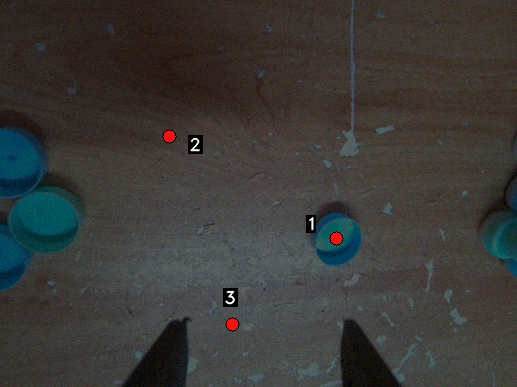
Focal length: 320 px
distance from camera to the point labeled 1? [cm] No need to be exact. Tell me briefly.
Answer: 18 cm or so.
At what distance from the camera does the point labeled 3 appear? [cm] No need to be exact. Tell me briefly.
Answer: That's 18 cm.
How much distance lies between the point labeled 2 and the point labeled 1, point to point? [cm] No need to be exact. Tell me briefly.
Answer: It comes to 10 cm.
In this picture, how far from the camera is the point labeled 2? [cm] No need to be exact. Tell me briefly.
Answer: 14 cm from the camera.
